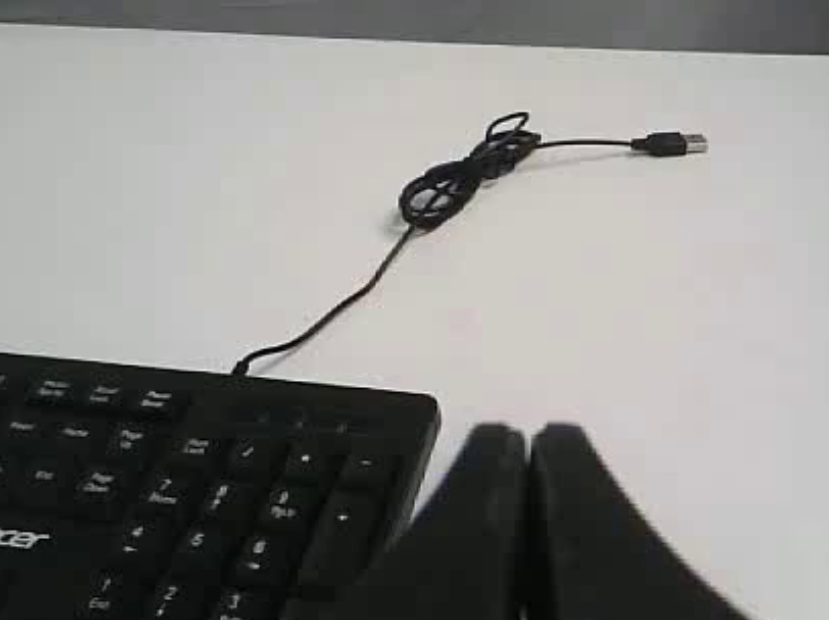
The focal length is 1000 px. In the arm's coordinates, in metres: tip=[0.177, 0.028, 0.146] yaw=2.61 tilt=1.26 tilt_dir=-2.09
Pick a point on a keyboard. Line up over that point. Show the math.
Keyboard: at (90, 533)
Where the gripper would land: below the image
Gap right in the image ≈ -0.130 m
Gap up in the image ≈ 0.117 m
Image right, in the arm's axes = (cos(yaw), sin(yaw)) = (cos(2.61), sin(2.61)) = (-0.862, 0.507)
Image up, in the arm's axes = (-sin(yaw), cos(yaw)) = (-0.507, -0.862)
Move = gap right × image right + gap up × image up = -0.130 × (-0.862, 0.507) + 0.117 × (-0.507, -0.862) = (0.053, -0.167) m
Target = tip + move = (0.177, 0.028) + (0.053, -0.167) = (0.230, -0.139) m
Distance to move = √(0.053² + (-0.167)²) = 0.175 m
Lined up already (within 0.02 m)? 0.175 ≥ 0.02, so no
